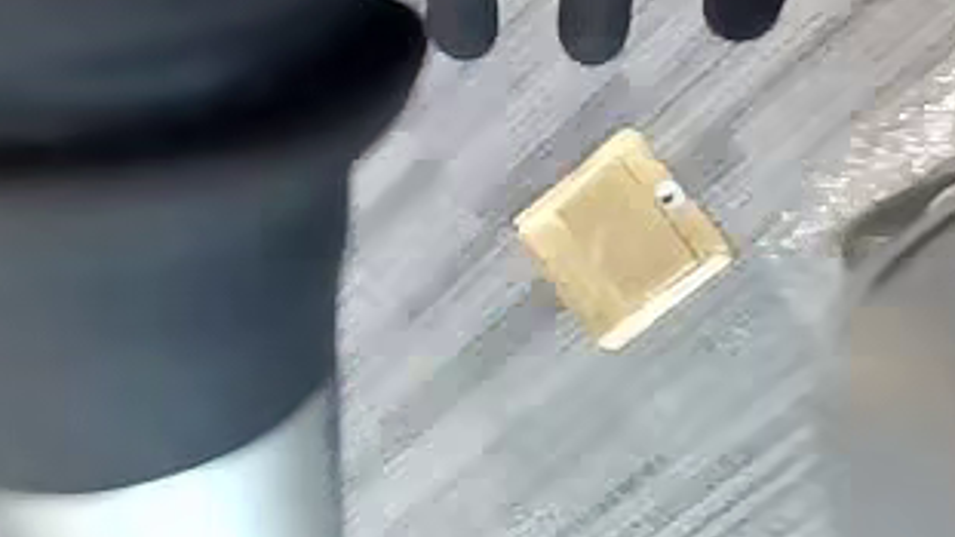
The real width of the brass floor plate at (621, 240) is roughly 11.0 cm.
From the viewpoint of this photo, the brass floor plate at (621, 240) is 62.4 cm away.
